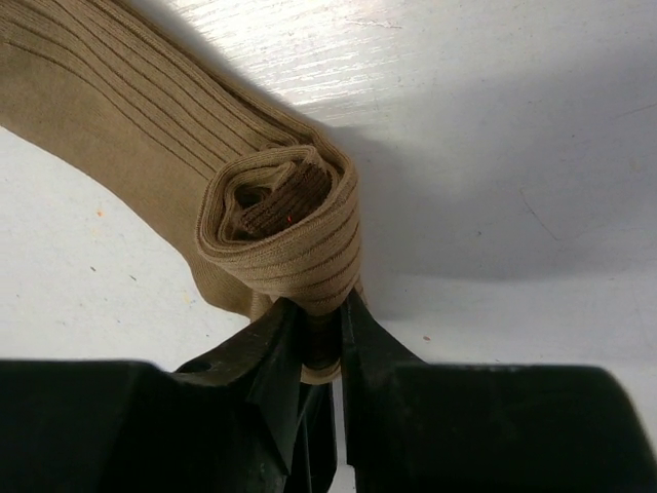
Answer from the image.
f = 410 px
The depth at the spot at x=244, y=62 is 12.5 centimeters.
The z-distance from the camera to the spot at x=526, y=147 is 11.5 centimeters.
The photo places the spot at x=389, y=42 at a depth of 11.0 centimeters.
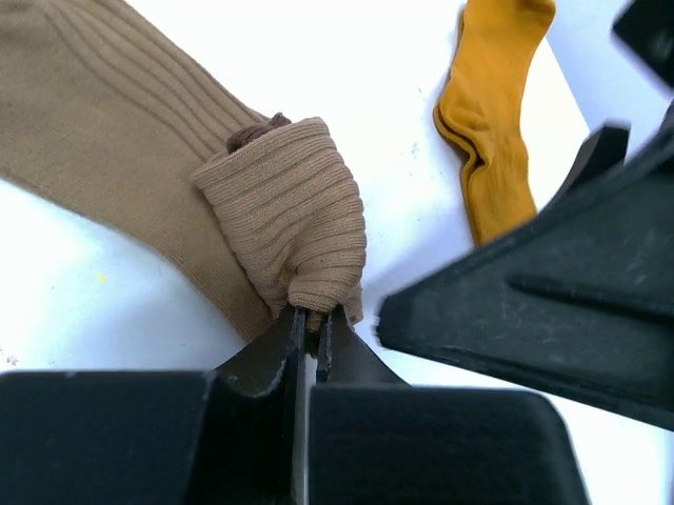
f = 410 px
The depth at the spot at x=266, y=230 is 14.3 centimeters.
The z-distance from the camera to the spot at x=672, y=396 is 9.0 centimeters.
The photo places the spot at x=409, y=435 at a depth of 3.1 centimeters.
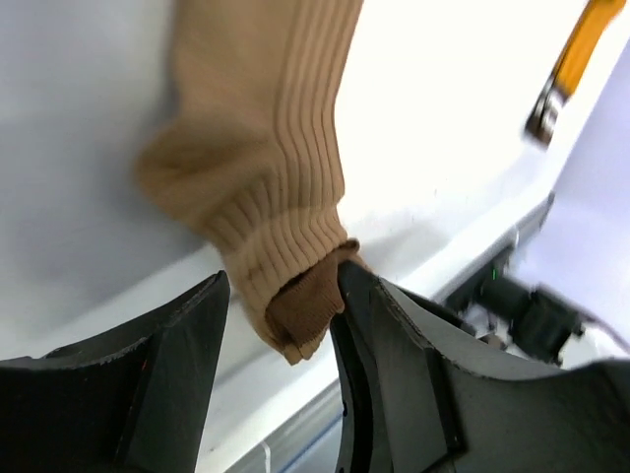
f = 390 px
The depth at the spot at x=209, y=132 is 12.7 centimeters.
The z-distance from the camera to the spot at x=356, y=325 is 20.6 centimeters.
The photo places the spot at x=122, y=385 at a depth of 7.0 centimeters.
